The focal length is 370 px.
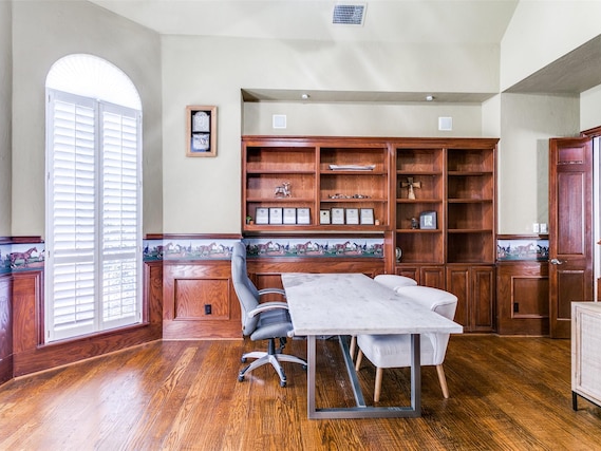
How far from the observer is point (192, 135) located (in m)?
4.03

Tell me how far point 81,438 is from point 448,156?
4.46m

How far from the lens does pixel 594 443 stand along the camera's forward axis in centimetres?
223

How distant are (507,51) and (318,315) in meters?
3.84

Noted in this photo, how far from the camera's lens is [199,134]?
4029 mm

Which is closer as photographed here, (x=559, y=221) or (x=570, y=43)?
(x=570, y=43)

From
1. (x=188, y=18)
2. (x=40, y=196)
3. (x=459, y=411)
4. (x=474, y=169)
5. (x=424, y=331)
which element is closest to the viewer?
(x=424, y=331)

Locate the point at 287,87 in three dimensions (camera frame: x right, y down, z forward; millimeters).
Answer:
(-146, -1553, 4114)

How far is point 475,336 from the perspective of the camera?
13.9ft

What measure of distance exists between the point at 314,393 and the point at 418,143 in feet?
10.1

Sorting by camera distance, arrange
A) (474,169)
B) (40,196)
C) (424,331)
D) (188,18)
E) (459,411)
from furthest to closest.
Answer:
(474,169), (188,18), (40,196), (459,411), (424,331)

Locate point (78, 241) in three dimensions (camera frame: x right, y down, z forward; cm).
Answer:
(-205, 15, 332)

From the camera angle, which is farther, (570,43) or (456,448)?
(570,43)

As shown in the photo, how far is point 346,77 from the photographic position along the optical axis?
164 inches

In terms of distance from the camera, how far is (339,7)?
12.5 feet

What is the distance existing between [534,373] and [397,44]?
3.56 meters

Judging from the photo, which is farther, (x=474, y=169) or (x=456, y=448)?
(x=474, y=169)

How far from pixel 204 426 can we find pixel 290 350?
1381 millimetres

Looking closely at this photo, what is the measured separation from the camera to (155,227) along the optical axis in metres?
3.93

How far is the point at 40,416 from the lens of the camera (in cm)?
241

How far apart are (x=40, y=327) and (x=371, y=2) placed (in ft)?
14.5

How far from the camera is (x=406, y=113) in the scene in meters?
4.58

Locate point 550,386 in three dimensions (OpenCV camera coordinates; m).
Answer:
(1.95, 1.25, 2.94)
